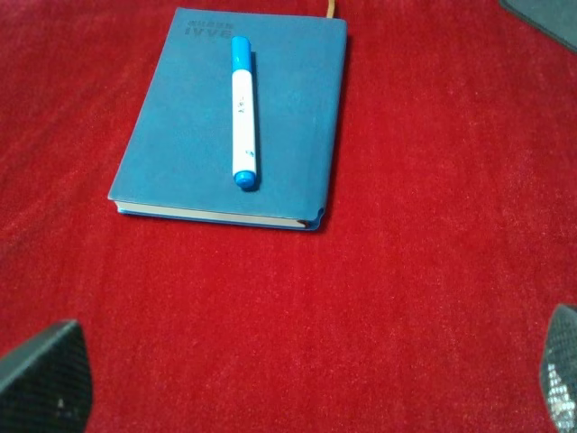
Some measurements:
* **approach-axis distance from the fingertips to the slate-blue notebook at (x=175, y=171) (centimeters):** 27.4
* **the slate-blue notebook at (x=175, y=171) offset from gripper (L/R) (centimeters):** left: 8.7
